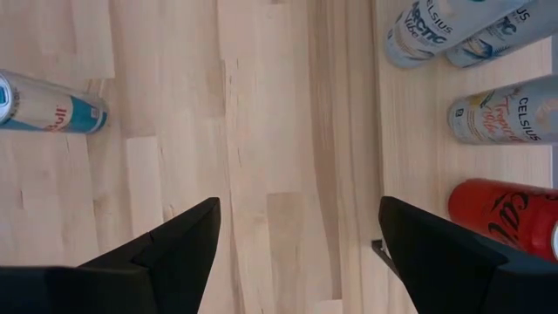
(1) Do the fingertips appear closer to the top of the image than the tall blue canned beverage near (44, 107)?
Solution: No.
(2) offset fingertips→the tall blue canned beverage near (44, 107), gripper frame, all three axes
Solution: Left by 227 mm, then up by 10 mm, then forward by 162 mm.
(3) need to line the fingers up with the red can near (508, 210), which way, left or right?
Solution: Right.
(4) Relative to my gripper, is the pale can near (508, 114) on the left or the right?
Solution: Right.
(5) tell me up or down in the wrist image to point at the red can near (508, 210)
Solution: Down.
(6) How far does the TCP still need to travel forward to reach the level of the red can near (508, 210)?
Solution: 117 mm.
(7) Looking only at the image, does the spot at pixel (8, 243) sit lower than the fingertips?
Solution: Yes.
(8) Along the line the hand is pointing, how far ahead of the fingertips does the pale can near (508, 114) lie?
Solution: 141 mm.
